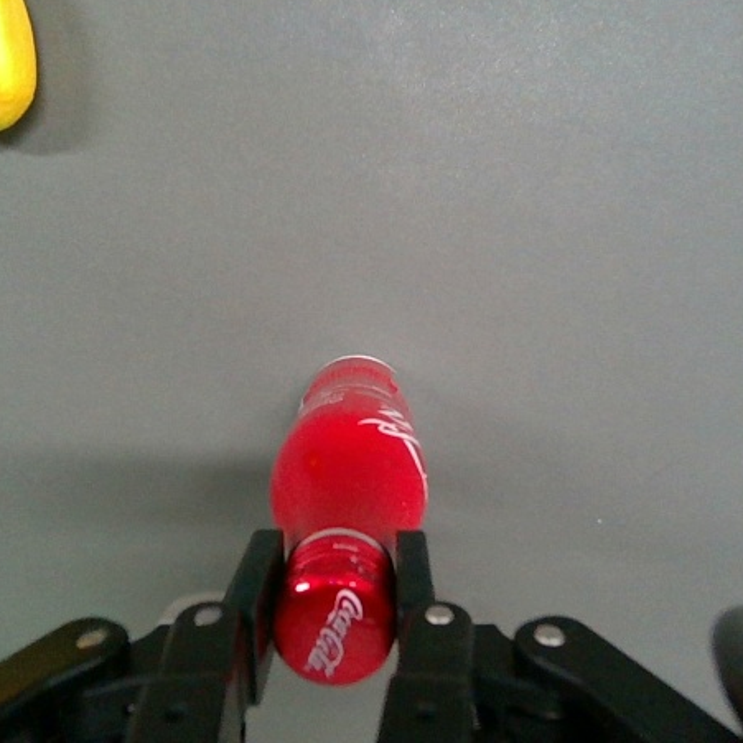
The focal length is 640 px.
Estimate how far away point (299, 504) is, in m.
0.17
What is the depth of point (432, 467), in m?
0.32
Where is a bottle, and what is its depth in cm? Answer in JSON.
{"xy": [350, 486], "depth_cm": 17.2}
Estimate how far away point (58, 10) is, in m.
0.28
